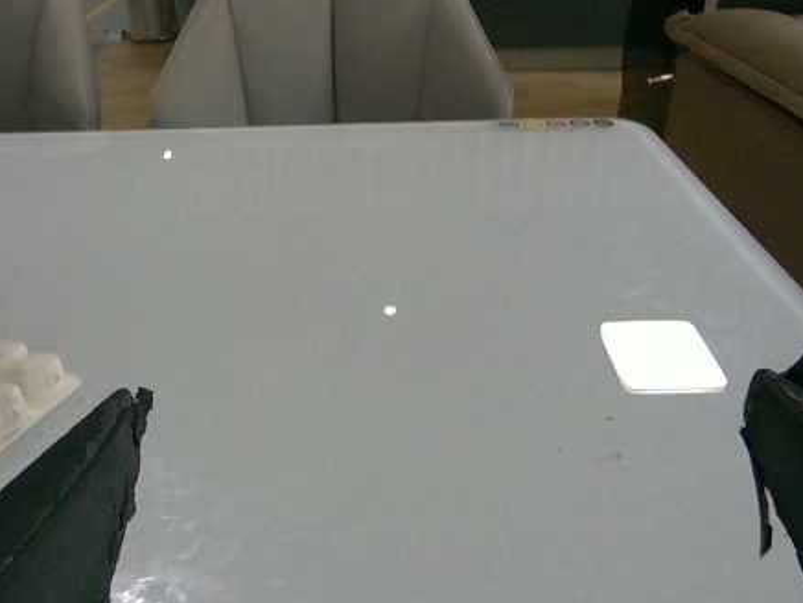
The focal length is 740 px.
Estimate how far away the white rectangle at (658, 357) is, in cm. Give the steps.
Physical span ≈ 7.3 cm
Endpoints: (610, 357), (713, 357)
Span in pixels = 713 − 610 = 103 px
Depth = focal length × physical span ÷ span in pixels = 740 × 7.3 ÷ 103 = 52.4 cm
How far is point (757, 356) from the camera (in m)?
0.515
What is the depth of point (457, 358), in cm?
51.7
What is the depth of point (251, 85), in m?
1.012
